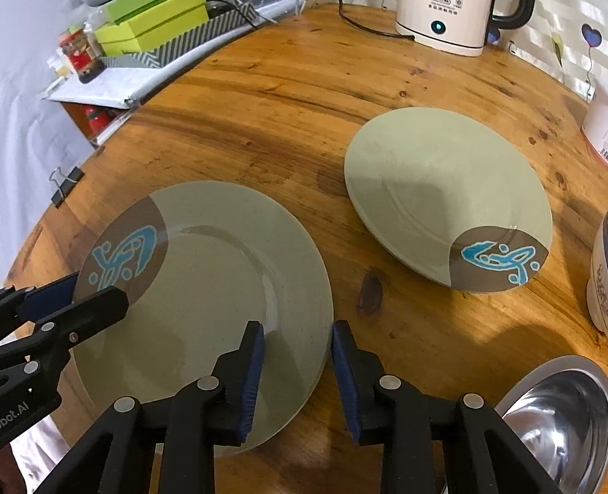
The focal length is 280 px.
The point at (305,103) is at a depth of 22.9 centimeters.
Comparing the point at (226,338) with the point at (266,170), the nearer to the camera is the point at (226,338).
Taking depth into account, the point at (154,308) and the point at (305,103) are 20.6 centimeters apart.
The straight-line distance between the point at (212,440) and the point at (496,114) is 33.2 centimeters.
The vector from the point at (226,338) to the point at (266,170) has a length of 11.9 centimeters.
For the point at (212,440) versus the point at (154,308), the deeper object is the point at (154,308).
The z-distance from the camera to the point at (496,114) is 21.5 centimeters.
